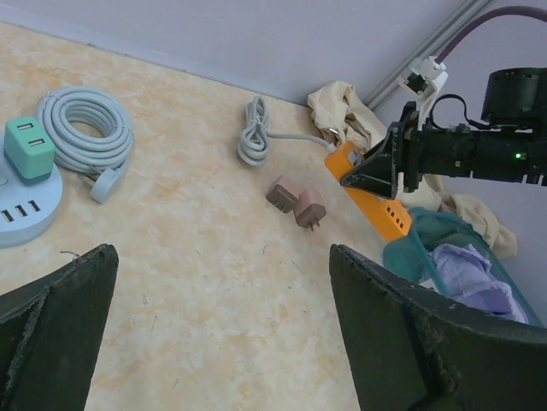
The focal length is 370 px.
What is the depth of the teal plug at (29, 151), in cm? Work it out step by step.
Physical size ≈ 5.6 cm
Opposite edges: (9, 120), (47, 178)
Size in the image = √((47 - 9)² + (178 - 120)²) = 69 px
Distance from the camera = focal length × physical size / size in the image = 370 × 5.6 / 69 = 30.0 cm
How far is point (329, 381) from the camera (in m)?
0.421
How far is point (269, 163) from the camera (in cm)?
61.0
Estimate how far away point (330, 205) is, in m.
0.633
